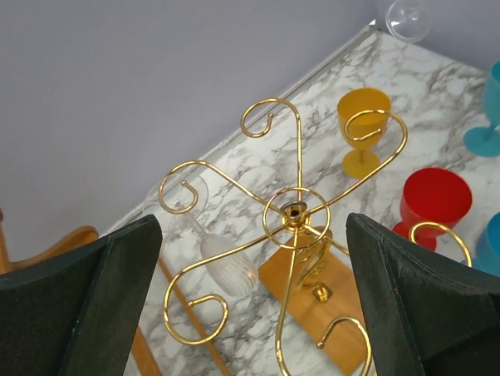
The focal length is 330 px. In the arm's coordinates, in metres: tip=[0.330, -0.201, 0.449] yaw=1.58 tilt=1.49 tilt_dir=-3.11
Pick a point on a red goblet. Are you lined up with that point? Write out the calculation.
Red goblet: at (436, 196)
Spot straight below the gripper: (321, 349)
Offset right in the picture ≈ 0.187 m
Offset up in the picture ≈ 0.171 m
Picture right, in the arm's axes = (cos(yaw), sin(yaw)) = (cos(1.58), sin(1.58)) = (-0.009, 1.000)
Picture up, in the arm's axes = (-sin(yaw), cos(yaw)) = (-1.000, -0.009)
Move = offset right · picture right + offset up · picture up = 0.187 · (-0.009, 1.000) + 0.171 · (-1.000, -0.009) = (-0.173, 0.185) m
Goal = tip + move = (0.330, -0.201) + (-0.173, 0.185) = (0.157, -0.016) m
Length of the move = √((-0.173)² + 0.185²) = 0.253 m
Lined up (within 0.02 m)? 0.253 ≥ 0.02, so no
